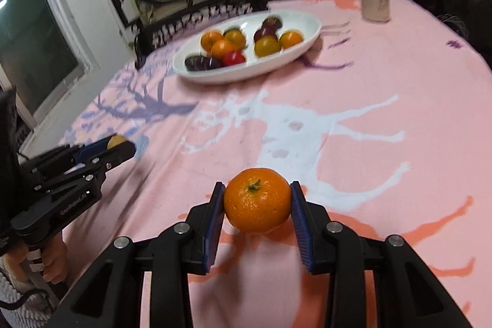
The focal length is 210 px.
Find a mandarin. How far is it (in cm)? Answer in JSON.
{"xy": [257, 200], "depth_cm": 10.2}
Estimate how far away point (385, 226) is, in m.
0.116
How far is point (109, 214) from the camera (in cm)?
18.1
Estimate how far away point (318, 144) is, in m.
0.181
